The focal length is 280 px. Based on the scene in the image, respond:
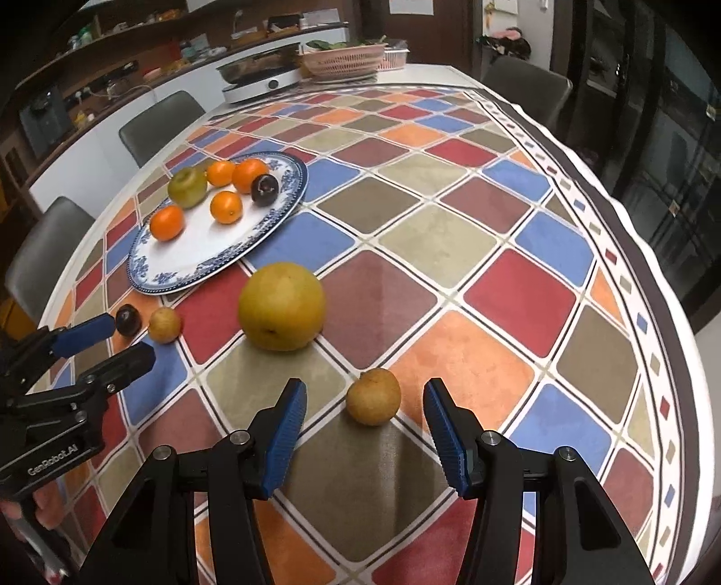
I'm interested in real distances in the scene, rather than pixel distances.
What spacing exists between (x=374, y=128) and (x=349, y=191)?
16.4cm

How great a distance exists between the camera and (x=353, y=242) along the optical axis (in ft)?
0.66

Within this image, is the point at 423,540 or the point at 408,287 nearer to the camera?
the point at 423,540

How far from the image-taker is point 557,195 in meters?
0.22

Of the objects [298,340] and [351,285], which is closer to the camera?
[298,340]

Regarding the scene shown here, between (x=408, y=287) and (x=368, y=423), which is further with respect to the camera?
(x=408, y=287)

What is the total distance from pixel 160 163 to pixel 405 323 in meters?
0.62

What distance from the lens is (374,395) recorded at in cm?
11.7

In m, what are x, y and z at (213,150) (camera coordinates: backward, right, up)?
(-0.370, -0.262, 0.276)

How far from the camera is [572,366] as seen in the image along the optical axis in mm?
133

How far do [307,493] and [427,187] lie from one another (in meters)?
0.25

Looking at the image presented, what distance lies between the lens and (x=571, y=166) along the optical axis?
25.9cm

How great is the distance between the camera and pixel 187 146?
431 mm

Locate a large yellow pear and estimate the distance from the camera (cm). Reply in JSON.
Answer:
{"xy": [282, 306], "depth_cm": 12.6}

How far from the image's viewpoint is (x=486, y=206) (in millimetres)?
213

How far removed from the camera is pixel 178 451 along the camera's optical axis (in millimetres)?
126

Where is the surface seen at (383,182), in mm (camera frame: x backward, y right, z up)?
(-241, 18, 119)

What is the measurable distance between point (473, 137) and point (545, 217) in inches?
6.78
